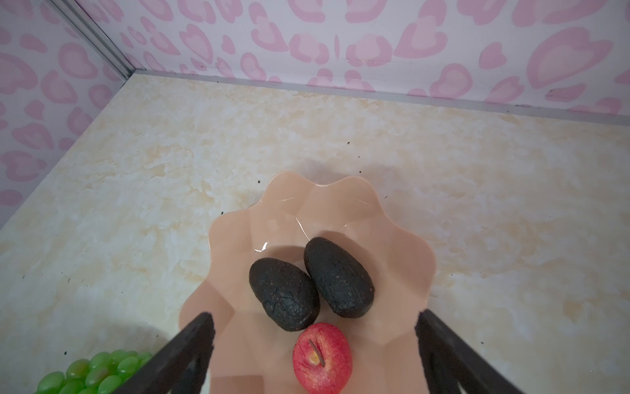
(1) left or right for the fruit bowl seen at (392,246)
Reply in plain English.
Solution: The lateral correction needed for the fruit bowl seen at (392,246) is to the right.
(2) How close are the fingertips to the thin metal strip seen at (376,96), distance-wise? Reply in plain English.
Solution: The thin metal strip seen at (376,96) sits 15.3 inches from the gripper's fingertips.
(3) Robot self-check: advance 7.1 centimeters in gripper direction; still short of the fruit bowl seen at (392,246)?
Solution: yes
